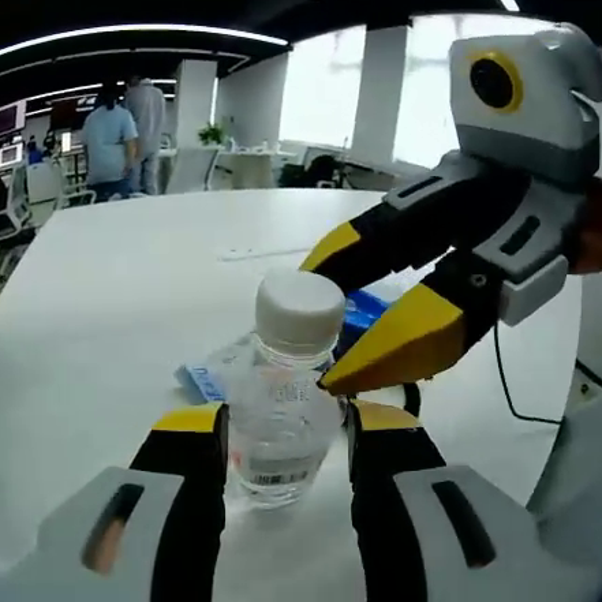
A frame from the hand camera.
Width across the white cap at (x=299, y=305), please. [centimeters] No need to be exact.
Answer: The white cap at (x=299, y=305): about 3 cm.
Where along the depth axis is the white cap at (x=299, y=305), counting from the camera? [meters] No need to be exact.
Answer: Its depth is about 0.10 m.
